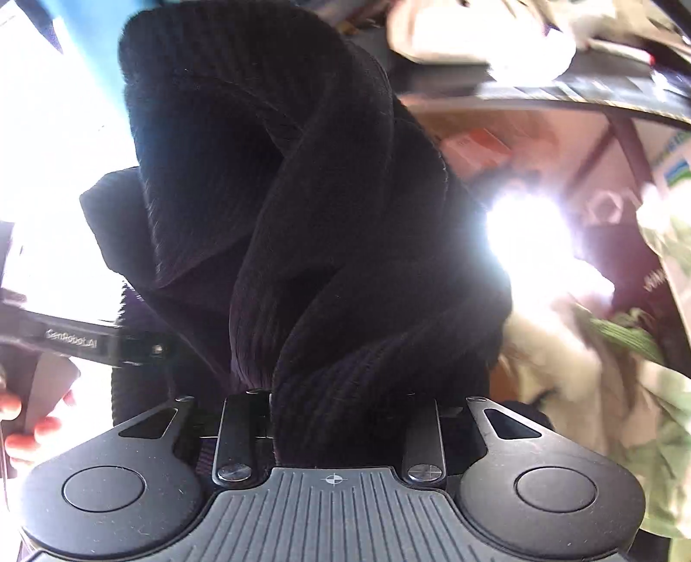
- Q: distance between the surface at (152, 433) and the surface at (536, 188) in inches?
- About 31.6 in, straight-line.
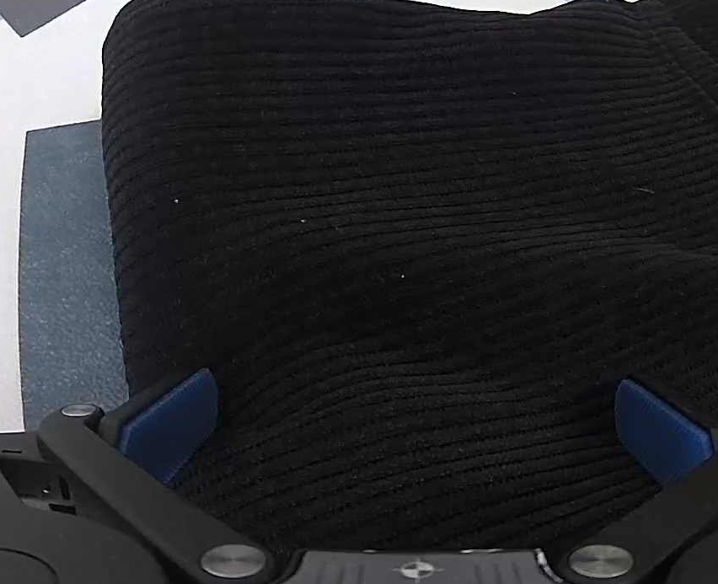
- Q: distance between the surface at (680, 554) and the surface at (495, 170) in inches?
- About 5.3 in, straight-line.
